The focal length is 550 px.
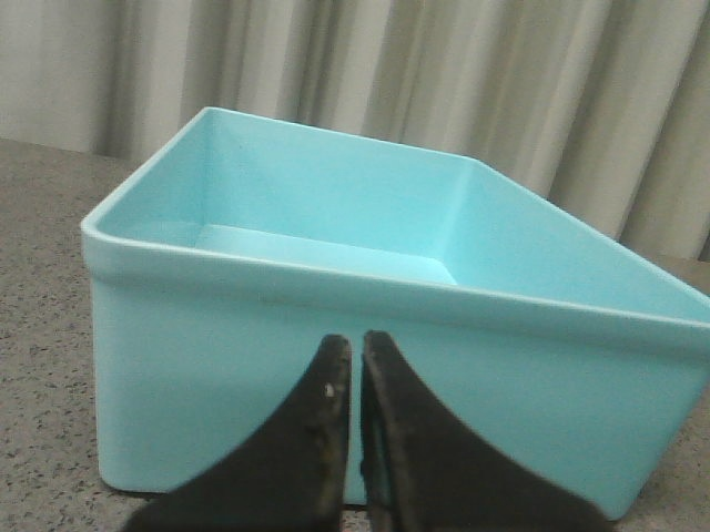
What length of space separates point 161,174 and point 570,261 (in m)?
0.227

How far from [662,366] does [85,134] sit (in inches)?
24.16

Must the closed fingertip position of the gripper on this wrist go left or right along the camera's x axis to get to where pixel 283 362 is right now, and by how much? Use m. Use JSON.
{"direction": "left", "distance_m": 0.024}

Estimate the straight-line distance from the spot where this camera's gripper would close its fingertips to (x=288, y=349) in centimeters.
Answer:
7.1

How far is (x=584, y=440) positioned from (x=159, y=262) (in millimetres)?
174

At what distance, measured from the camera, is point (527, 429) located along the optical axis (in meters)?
0.213

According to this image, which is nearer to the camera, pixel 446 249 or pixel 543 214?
pixel 543 214

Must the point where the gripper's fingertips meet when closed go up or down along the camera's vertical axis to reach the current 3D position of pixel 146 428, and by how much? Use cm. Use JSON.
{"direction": "down", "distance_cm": 3.0}

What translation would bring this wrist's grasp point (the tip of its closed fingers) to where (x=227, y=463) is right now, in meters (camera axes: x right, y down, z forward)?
(-0.015, -0.007, -0.051)

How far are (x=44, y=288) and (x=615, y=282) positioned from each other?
0.318 meters

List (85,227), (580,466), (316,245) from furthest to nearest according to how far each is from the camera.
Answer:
(316,245), (580,466), (85,227)

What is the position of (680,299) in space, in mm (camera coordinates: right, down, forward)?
(142, 24, 242)

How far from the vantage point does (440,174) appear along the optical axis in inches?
18.88

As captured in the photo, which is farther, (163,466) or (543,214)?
(543,214)

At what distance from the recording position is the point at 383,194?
48.0 centimetres

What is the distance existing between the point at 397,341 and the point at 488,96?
1.800 ft

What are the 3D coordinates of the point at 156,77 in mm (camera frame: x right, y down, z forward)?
(-212, -179, 589)

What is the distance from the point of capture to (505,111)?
0.699 metres

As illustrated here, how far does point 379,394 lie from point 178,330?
0.107 metres

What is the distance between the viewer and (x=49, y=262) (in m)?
0.357

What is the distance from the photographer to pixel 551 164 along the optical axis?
27.48 inches

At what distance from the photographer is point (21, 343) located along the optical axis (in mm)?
272

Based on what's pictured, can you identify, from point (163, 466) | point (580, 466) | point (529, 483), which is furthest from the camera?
point (580, 466)

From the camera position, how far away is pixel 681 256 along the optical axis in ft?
2.566

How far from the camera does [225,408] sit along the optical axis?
190 millimetres

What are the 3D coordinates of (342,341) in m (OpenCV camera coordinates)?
(-0.003, 0.019, 0.109)

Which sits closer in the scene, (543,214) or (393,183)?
(543,214)
